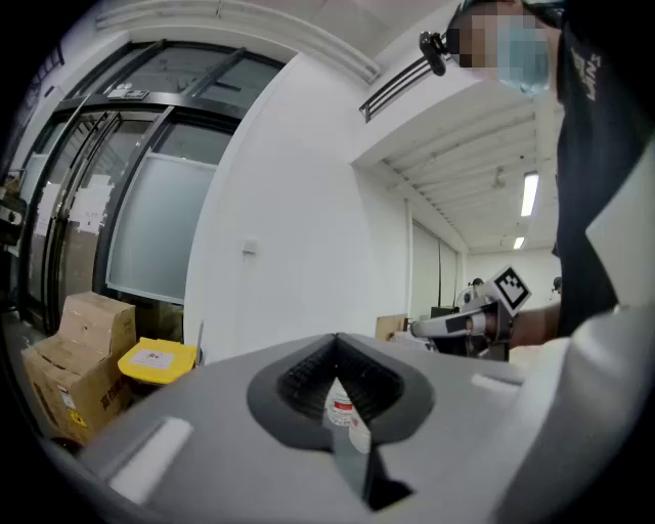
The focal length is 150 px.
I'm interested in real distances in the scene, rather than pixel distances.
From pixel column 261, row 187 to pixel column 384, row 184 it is 158.5 cm.
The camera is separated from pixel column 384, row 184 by 189.8 cm.
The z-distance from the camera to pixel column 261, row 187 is 105.0 cm.
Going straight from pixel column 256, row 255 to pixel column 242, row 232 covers 18.4 cm.
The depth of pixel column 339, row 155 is 149.3 cm.
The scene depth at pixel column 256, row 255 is 101.2 cm.
